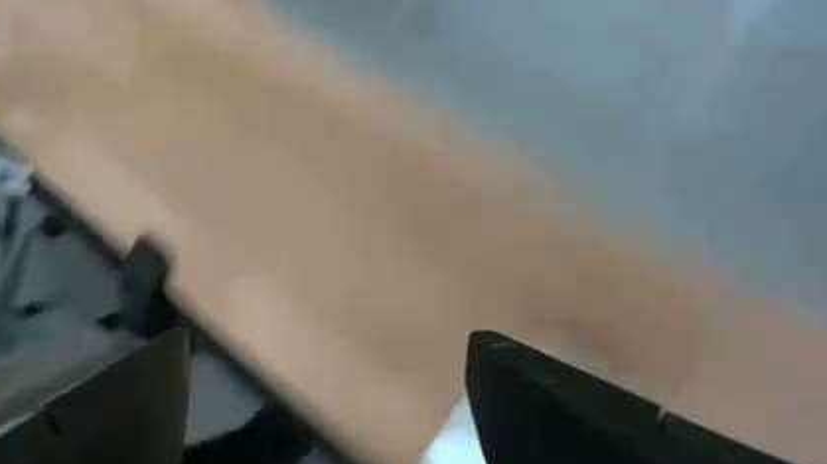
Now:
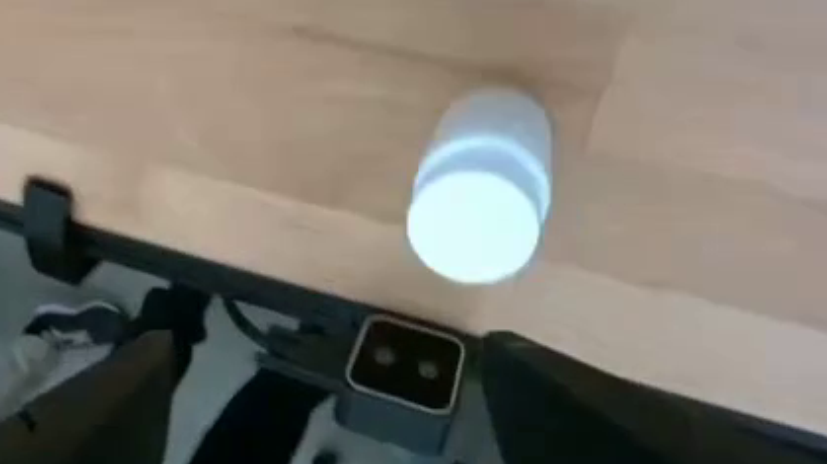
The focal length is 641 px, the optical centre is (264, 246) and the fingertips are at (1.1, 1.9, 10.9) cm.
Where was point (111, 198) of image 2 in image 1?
[206, 280]
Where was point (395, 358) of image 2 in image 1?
out of view
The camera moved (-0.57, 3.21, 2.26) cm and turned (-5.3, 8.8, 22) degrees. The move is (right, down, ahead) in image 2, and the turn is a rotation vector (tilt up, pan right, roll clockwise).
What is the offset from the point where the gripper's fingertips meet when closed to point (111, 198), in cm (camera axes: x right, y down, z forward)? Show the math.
Match in image 1: (206, 280)
Lens distortion: small
With the camera's turn undone = (206, 280) rotated by (5.3, -8.8, -22) degrees = (113, 261)
Disparity in y = 261 - 198 = 63 px
Pixels from centre = 261 - 246 = 15 px
Depth = (focal length * move down - pixels from centre * move ahead) / disparity = (641 * 3.21 - 15 * 2.26) / 63 = (2057.61 - 33.9) / 63 = 2023.71 / 63 = 32.1 cm
Right of the camera = (x - centre x) * depth / focal length = (111 - 264) * 32.1 / 641 = -7.7 cm
Down from the camera = (y - centre y) * depth / focal length = (198 - 246) * 32.1 / 641 = -2.4 cm
Offset = (right, down, depth) - fingertips = (-7.7, -2.4, 32.1) - (1.1, 1.9, 10.9) = (-8.8, -4.3, 21.2) cm
Would closing now pinch that exact spot? no
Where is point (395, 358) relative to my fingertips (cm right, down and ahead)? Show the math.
Match in image 1: out of view, so can't triangulate
Estimated depth ~ 25.9 cm
Right of the camera = (x - centre x) * depth / focal length = (395 - 264) * 25.9 / 641 = 5.3 cm
Down from the camera = (y - centre y) * depth / focal length = (358 - 246) * 25.9 / 641 = 4.5 cm
Offset = (right, down, depth) - fingertips = (5.3, 4.5, 25.9) - (1.1, 1.9, 10.9) = (4.2, 2.6, 15.0) cm
Would closing now pinch that exact spot? no
